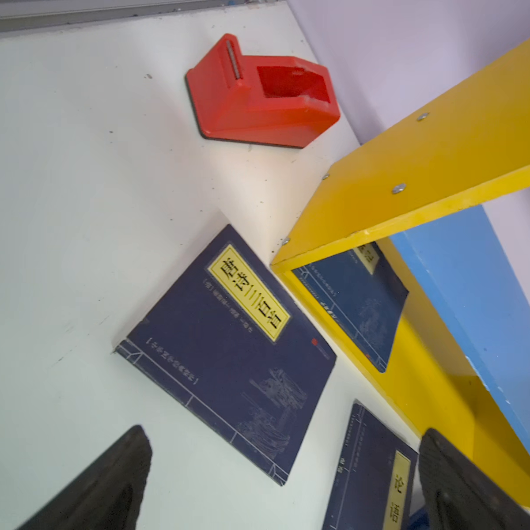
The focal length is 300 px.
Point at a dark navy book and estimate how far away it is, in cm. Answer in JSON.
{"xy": [224, 343], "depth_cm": 26.3}
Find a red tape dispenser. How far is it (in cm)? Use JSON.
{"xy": [259, 98], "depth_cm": 27.7}
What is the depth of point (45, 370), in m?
0.186
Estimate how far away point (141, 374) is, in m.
0.221
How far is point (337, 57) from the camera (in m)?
0.475
